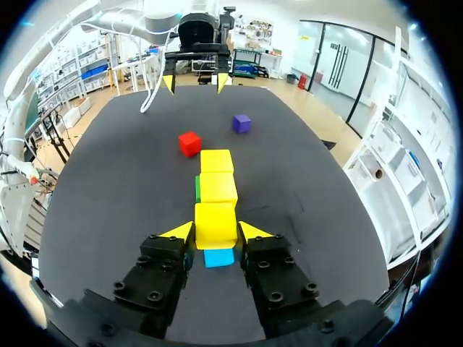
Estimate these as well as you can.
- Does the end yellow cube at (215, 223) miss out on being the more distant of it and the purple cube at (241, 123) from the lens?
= yes
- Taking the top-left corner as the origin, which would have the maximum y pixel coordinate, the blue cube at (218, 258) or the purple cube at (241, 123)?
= the blue cube
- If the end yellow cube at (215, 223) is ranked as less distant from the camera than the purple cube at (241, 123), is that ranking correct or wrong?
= correct
